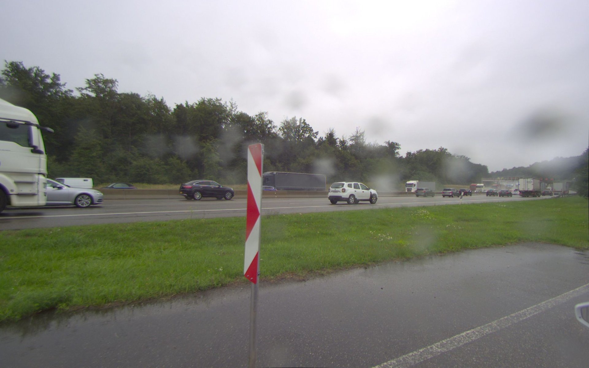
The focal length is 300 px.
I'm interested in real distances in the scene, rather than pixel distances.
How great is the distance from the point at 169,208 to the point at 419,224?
9973 mm

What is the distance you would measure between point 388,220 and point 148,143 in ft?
260

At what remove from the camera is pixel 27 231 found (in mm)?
6494

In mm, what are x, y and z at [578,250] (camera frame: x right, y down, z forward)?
(7588, 1668, 8145)

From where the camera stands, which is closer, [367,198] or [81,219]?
[81,219]

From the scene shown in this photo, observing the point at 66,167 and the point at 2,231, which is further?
the point at 66,167

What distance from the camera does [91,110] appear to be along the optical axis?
3049 inches

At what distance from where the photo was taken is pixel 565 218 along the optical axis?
40.1 feet

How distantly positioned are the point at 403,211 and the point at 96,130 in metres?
83.0

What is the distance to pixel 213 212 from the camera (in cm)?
1122

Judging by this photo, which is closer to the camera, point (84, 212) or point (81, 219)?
point (81, 219)

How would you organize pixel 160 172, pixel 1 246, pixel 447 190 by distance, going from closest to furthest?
pixel 1 246 < pixel 447 190 < pixel 160 172

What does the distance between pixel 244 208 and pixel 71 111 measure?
3739 inches

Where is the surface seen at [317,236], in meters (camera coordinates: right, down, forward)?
(0.60, 1.39, 8.68)

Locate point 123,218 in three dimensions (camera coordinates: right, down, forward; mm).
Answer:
(-5034, 910, 8796)

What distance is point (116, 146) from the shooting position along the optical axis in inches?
2599

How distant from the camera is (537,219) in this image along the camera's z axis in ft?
40.0

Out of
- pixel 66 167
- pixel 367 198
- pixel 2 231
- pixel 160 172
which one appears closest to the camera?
pixel 2 231

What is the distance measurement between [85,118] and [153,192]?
67423mm

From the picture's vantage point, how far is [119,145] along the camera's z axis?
67.2 meters

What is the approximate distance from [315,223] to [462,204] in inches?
606

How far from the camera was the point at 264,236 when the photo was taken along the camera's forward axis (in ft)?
27.3

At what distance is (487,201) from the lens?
2513 centimetres
